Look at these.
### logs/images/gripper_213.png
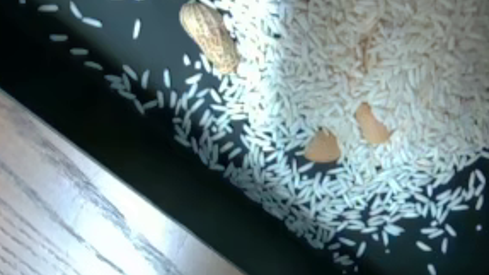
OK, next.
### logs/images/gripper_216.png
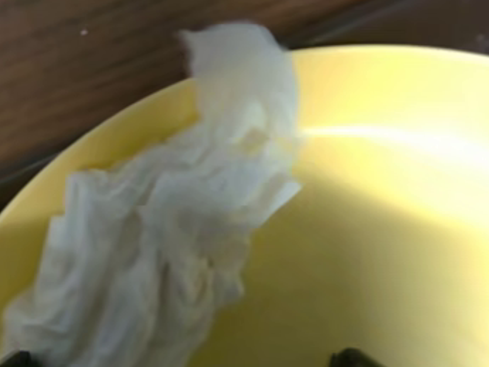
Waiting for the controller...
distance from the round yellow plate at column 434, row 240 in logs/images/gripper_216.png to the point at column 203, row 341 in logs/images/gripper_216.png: 5.6 centimetres
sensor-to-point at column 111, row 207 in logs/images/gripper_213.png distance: 22.3 centimetres
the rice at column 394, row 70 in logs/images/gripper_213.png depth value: 19.4 centimetres
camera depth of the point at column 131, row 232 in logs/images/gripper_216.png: 9.0 centimetres
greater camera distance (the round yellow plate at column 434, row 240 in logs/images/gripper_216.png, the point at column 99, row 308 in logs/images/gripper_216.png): the round yellow plate at column 434, row 240 in logs/images/gripper_216.png
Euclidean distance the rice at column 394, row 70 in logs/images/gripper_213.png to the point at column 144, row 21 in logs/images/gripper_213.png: 9.0 centimetres
